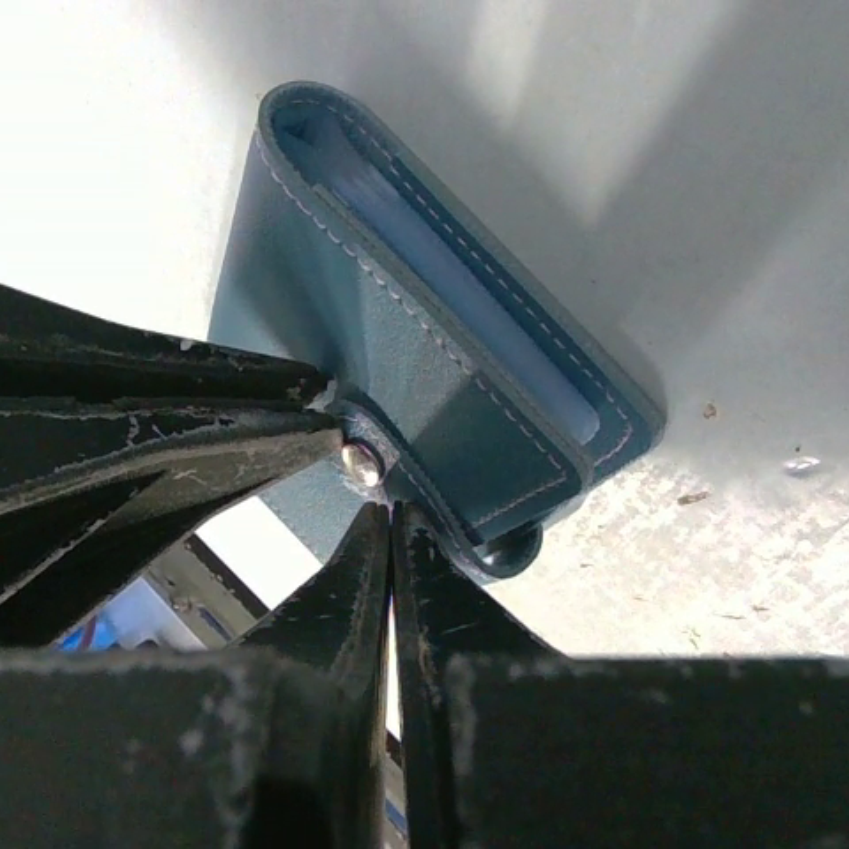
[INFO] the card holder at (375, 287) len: 7 cm
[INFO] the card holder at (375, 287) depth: 12 cm
